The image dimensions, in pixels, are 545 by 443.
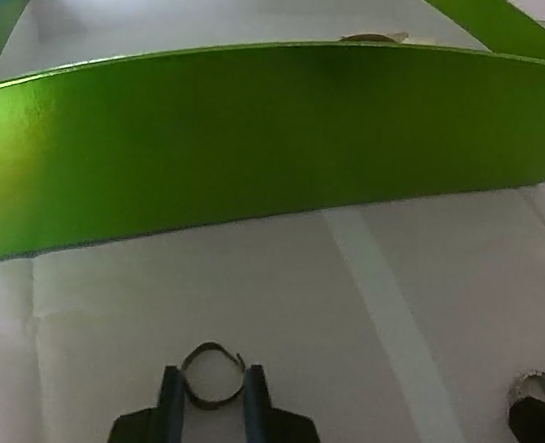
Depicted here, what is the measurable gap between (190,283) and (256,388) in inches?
2.13

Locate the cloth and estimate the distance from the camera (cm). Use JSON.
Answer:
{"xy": [392, 300], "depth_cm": 15.4}

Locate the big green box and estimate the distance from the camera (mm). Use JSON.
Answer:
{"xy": [254, 155], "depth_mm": 147}

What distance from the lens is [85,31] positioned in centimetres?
27.0

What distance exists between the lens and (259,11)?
11.78 inches

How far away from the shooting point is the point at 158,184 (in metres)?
0.14

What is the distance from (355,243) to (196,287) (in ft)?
0.21

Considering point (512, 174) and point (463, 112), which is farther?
point (512, 174)

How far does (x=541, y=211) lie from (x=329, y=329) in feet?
0.46

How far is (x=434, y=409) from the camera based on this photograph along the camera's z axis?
12.8 centimetres

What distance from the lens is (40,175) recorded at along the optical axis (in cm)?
12.6

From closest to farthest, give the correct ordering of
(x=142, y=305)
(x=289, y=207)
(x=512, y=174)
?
1. (x=142, y=305)
2. (x=289, y=207)
3. (x=512, y=174)

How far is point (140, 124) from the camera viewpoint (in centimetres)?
12.5

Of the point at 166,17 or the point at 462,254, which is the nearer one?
the point at 462,254

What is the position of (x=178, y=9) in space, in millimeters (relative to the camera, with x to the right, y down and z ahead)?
(-60, -150, 282)

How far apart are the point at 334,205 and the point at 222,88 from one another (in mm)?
75

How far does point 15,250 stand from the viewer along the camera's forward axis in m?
0.15

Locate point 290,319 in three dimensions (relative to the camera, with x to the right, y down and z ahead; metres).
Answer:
(0.006, 0.032, 0.145)

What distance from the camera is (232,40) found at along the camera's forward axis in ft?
0.89
